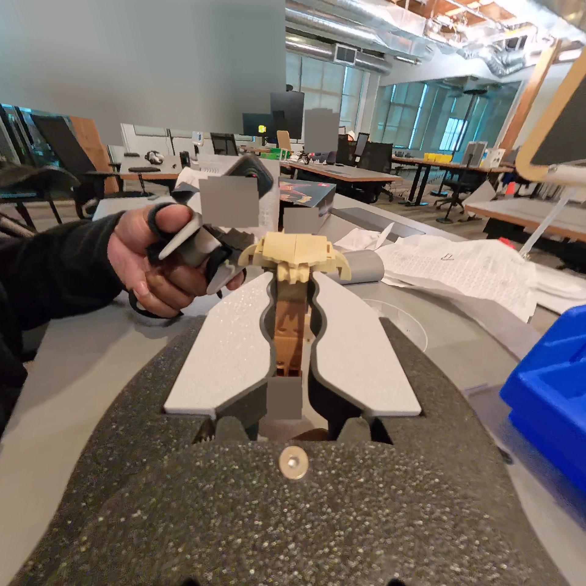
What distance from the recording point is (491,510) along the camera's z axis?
47 mm

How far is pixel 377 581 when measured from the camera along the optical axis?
3.7cm

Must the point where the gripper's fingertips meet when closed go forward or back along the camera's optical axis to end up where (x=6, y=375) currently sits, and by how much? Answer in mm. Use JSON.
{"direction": "forward", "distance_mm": 45}

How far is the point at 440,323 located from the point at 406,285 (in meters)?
0.077

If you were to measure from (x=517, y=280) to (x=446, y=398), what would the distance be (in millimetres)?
374

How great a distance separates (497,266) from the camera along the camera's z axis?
34.8 cm

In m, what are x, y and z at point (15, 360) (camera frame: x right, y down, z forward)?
(-0.226, 0.055, 0.200)

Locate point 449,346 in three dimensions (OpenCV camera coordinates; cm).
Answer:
(16.9, 5.8, 26.5)

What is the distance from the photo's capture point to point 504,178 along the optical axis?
194.40 inches

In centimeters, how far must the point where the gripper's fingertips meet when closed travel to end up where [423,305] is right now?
25.6

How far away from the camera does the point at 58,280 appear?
24.0 centimetres

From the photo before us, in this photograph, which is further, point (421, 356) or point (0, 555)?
point (0, 555)

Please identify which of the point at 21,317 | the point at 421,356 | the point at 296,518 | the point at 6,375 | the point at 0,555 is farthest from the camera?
the point at 21,317

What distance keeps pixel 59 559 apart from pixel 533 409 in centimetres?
23.7

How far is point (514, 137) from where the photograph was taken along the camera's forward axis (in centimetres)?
492.1

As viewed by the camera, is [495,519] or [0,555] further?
[0,555]

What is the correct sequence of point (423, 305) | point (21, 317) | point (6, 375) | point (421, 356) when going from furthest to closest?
point (423, 305), point (21, 317), point (6, 375), point (421, 356)

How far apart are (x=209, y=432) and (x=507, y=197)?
3.644 m

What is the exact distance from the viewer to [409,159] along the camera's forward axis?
4160 mm

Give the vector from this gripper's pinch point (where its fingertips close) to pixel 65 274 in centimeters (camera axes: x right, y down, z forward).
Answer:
(-22.3, -0.9, 9.7)

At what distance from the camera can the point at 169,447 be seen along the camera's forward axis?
5.5 cm

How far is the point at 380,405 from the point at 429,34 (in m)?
7.321

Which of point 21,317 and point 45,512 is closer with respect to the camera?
point 45,512

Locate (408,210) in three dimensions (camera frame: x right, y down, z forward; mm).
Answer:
(2006, -1434, 4270)

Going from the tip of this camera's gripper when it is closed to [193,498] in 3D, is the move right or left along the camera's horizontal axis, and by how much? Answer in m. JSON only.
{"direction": "left", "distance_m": 0.018}

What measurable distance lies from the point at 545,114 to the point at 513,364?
45.9 cm

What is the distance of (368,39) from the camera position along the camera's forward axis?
190.53 inches
